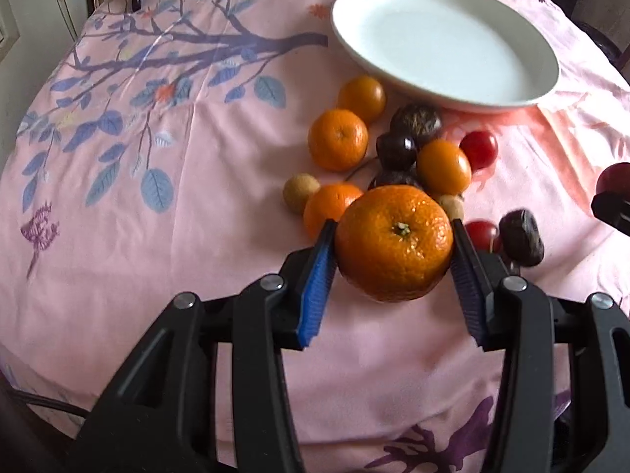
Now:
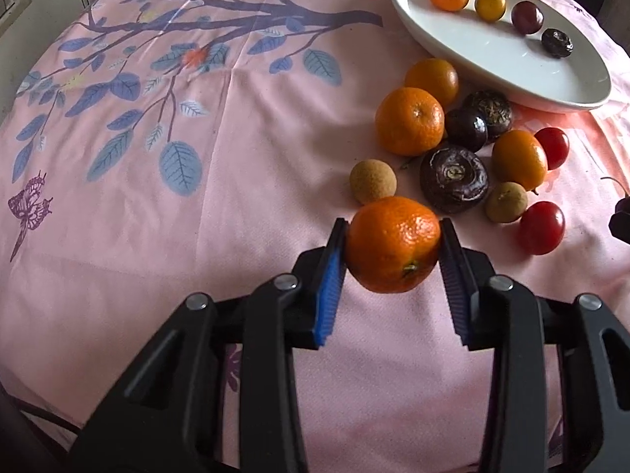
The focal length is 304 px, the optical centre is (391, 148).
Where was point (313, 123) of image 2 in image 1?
[259, 145]
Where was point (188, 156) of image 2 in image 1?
[162, 180]
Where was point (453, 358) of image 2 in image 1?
[371, 343]
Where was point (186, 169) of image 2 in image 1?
[161, 191]
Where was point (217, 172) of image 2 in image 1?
[184, 192]
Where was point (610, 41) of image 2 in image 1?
[573, 29]
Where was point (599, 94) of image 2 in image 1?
[543, 90]
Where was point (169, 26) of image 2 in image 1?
[144, 63]
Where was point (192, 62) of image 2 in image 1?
[163, 98]
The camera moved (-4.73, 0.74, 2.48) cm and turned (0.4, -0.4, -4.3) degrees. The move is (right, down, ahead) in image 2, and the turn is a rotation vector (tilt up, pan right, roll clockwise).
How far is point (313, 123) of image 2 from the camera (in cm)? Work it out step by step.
Same point in image 1: (259, 145)
Lens distortion: too large to triangulate
Depth by eye ≈ 18.7 cm
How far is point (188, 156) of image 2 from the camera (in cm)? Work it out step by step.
Same point in image 1: (162, 180)
Lens distortion: too large to triangulate
Depth by eye ≈ 15.3 cm
